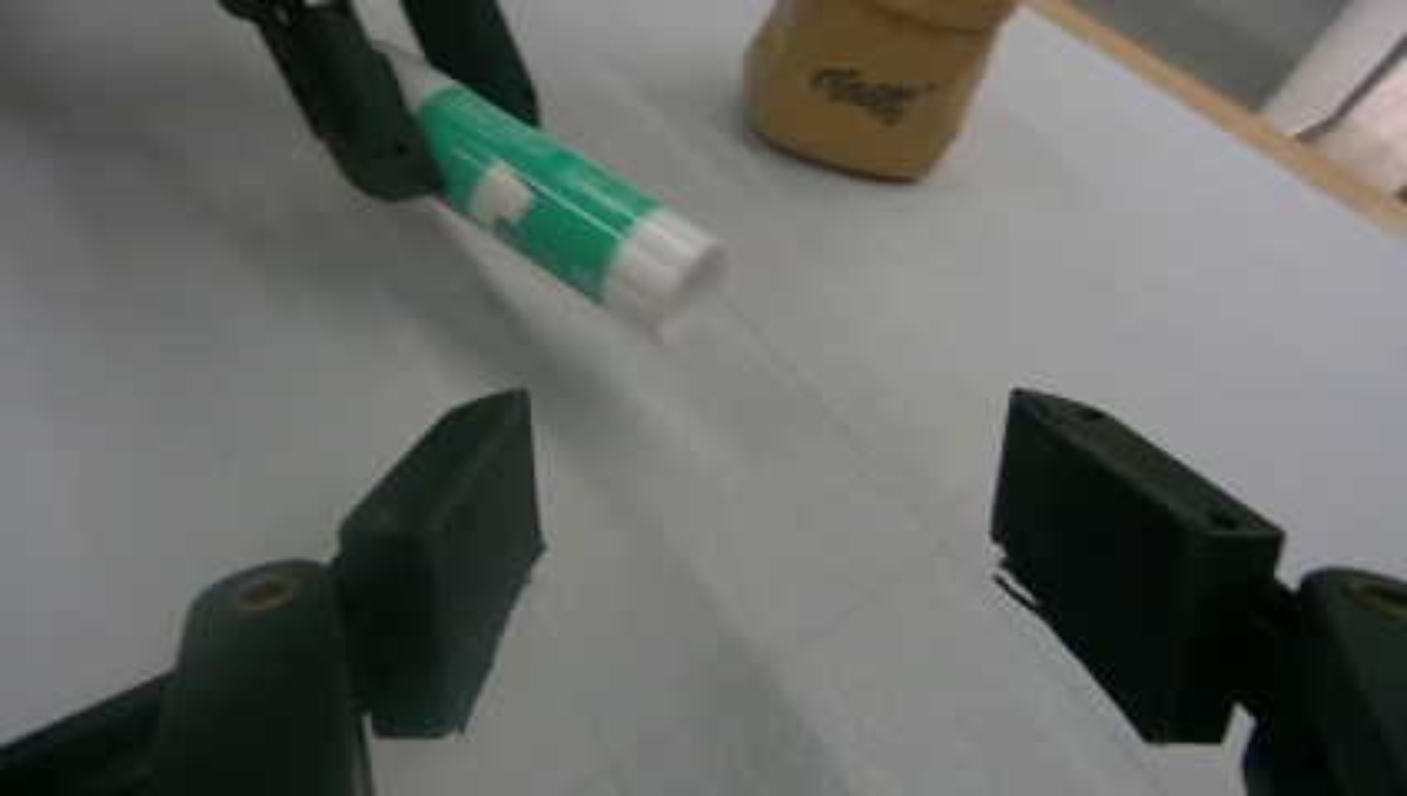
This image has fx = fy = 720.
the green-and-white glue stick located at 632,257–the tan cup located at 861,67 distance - 137 mm
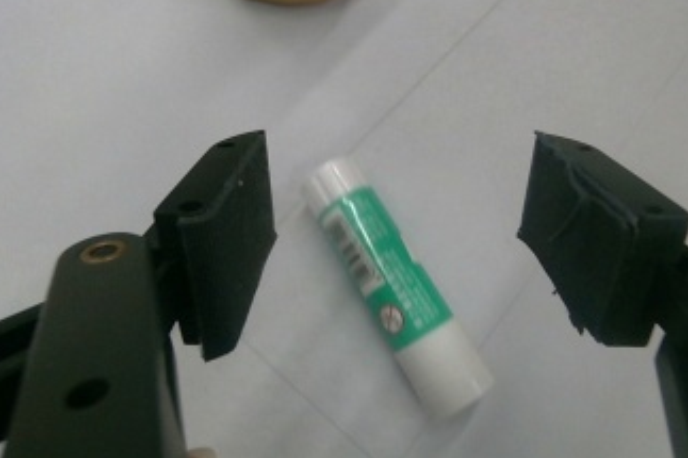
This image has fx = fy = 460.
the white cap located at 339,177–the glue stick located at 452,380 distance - 80 mm
